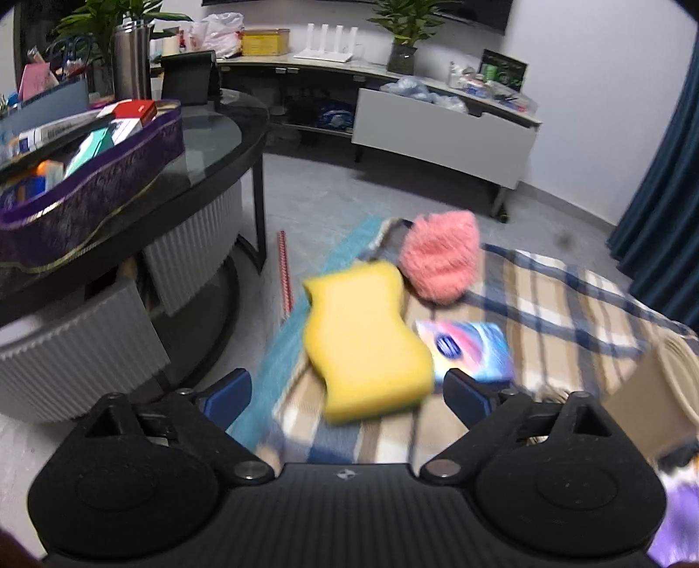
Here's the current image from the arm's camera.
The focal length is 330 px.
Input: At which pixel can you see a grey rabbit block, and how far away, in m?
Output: not found
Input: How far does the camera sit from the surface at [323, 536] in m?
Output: 0.042m
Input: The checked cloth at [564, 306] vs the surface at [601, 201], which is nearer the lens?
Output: the checked cloth at [564, 306]
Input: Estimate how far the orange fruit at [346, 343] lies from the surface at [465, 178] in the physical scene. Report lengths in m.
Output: no orange fruit in view
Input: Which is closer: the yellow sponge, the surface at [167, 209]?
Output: the yellow sponge
